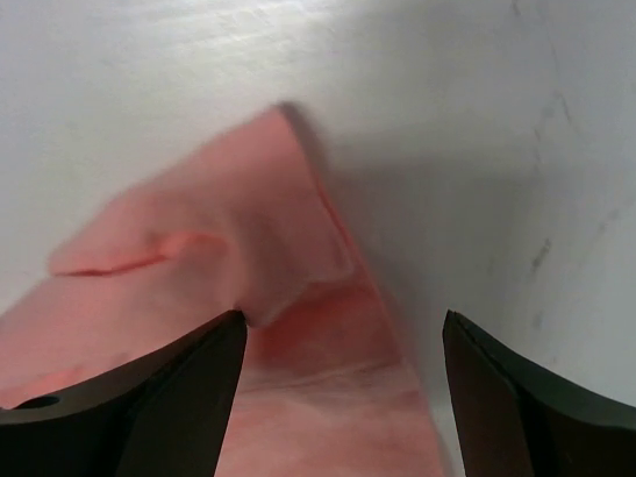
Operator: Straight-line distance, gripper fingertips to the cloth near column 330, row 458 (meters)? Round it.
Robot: 0.08 meters.
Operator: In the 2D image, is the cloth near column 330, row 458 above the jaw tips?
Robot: No.
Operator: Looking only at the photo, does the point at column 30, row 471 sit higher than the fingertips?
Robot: No.
